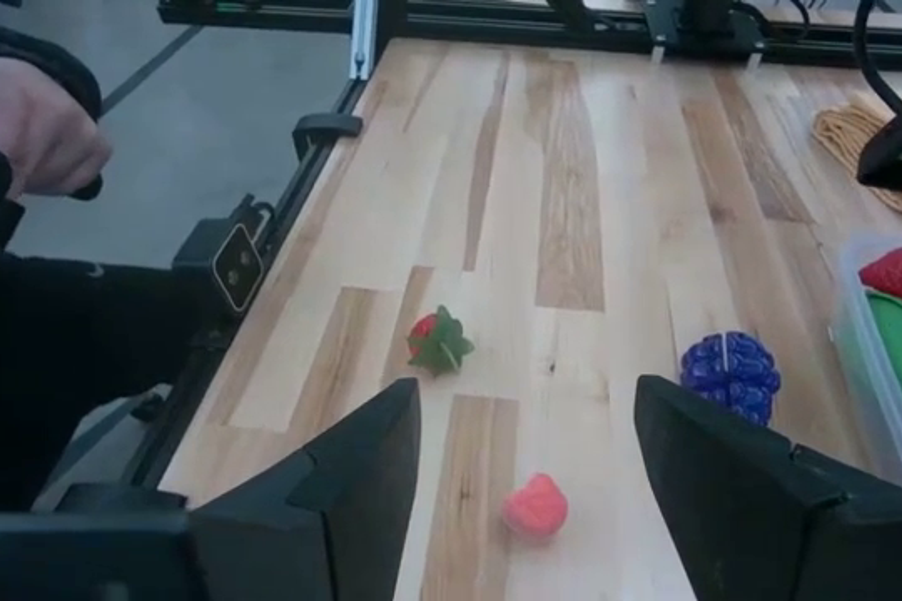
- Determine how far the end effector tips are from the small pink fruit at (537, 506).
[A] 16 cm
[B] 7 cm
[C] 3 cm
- [A]
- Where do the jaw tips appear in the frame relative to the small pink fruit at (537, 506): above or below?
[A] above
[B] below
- [A]
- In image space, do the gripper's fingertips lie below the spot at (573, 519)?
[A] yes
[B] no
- [B]
